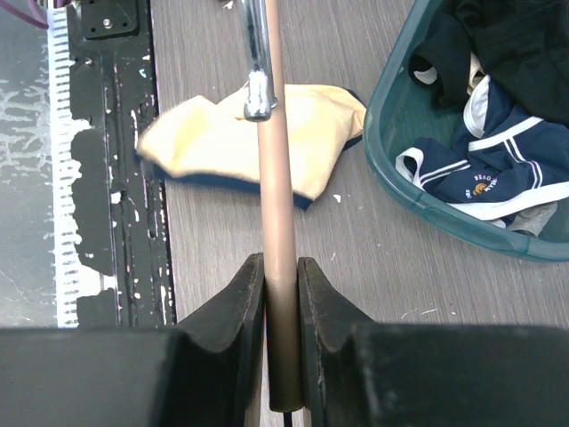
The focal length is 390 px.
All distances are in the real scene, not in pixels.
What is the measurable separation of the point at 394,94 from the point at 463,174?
0.350 ft

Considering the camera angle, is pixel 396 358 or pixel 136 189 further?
pixel 136 189

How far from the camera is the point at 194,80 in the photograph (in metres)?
0.47

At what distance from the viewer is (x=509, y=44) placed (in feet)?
1.17

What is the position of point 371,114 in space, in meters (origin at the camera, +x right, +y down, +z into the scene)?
(0.081, -0.092, 0.358)

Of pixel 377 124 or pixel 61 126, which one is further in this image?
pixel 61 126

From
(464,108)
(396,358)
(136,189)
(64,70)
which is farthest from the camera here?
(64,70)

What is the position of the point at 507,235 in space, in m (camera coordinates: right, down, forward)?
(0.192, 0.019, 0.327)

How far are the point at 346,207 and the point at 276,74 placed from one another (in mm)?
311

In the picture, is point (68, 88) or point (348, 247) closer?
point (348, 247)

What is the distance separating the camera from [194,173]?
41.8 cm

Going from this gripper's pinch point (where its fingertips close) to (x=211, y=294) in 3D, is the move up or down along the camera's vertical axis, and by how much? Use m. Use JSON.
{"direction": "down", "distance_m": 0.068}

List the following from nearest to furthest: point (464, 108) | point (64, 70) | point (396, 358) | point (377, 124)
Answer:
point (396, 358) → point (377, 124) → point (464, 108) → point (64, 70)

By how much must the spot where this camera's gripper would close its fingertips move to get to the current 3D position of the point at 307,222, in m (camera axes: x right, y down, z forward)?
(0.026, -0.010, 0.275)

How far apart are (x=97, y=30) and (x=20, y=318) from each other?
35.1 cm

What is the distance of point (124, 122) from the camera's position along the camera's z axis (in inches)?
18.03

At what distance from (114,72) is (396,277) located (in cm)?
41.0

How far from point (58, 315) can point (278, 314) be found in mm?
398

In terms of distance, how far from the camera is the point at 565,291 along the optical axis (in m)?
0.39

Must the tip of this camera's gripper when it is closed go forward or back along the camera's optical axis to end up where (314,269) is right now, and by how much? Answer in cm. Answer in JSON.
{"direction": "back", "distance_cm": 2.4}

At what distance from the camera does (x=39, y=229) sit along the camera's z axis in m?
0.44

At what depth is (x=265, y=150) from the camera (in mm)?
122

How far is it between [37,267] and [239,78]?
315 mm

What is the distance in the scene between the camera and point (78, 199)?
44.0cm

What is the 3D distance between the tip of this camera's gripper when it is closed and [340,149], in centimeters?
27.7

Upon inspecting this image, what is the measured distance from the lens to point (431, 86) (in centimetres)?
43.6

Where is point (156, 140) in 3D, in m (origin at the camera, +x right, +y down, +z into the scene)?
(-0.139, -0.079, 0.420)
